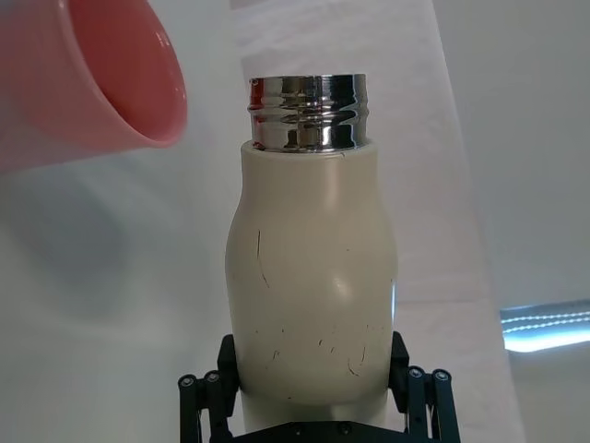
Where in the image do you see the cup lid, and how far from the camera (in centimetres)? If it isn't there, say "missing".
missing
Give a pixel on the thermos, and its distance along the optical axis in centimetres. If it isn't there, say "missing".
313,278, 12.0 cm
